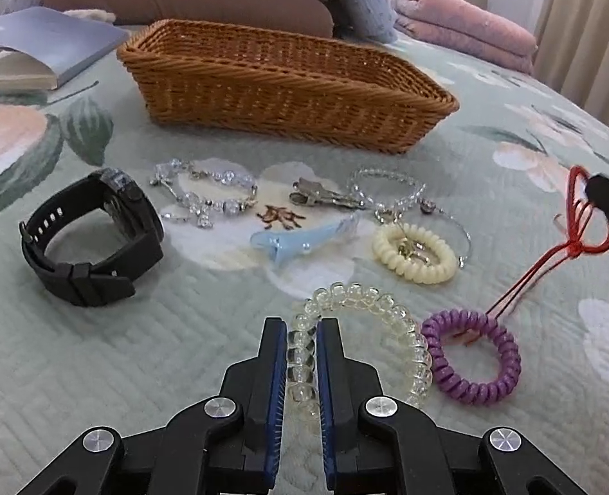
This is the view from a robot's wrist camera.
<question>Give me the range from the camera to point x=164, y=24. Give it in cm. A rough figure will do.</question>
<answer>~36 centimetres</answer>
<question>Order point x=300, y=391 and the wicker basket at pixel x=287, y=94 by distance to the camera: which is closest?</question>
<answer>point x=300, y=391</answer>
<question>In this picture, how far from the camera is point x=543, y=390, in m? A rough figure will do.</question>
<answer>~0.17 metres</answer>
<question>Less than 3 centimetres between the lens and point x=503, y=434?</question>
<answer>no</answer>
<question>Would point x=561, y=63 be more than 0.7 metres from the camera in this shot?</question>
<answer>yes</answer>
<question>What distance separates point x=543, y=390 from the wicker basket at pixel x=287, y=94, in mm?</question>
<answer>~264 millimetres</answer>
